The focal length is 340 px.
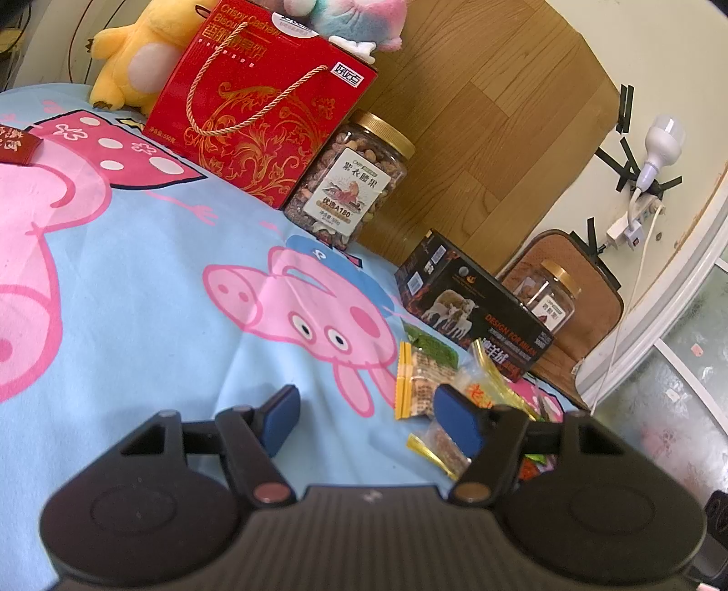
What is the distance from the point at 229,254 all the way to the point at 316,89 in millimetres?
219

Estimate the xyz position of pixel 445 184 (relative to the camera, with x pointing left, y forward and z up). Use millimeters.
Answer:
(-123, 525, 210)

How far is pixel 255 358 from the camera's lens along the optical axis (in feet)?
0.567

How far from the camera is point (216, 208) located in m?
0.275

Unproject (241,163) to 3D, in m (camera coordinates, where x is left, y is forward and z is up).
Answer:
(0.150, 0.343, 0.171)

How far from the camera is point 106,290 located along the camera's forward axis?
0.431 ft

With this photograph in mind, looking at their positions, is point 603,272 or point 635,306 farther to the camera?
point 635,306

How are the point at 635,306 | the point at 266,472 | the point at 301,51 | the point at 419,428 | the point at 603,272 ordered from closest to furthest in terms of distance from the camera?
the point at 266,472 → the point at 419,428 → the point at 301,51 → the point at 603,272 → the point at 635,306

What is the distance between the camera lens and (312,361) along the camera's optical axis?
0.663 ft

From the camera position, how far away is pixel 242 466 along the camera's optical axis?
66 millimetres

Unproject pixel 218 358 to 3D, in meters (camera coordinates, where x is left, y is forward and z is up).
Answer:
(0.077, 0.157, -0.023)

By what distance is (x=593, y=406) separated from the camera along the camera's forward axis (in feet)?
2.118

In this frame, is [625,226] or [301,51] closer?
[301,51]

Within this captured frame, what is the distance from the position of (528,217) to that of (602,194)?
0.190 metres

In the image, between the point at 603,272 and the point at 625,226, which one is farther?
the point at 603,272

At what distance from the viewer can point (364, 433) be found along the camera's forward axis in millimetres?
185

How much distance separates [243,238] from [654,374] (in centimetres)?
88.2

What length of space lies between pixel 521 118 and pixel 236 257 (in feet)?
1.648

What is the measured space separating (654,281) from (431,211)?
66.3 centimetres

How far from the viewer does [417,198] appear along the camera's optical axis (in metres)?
0.536

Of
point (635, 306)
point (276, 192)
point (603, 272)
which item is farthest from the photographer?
point (635, 306)

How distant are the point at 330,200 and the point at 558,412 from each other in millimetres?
477

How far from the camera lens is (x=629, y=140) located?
0.477 m
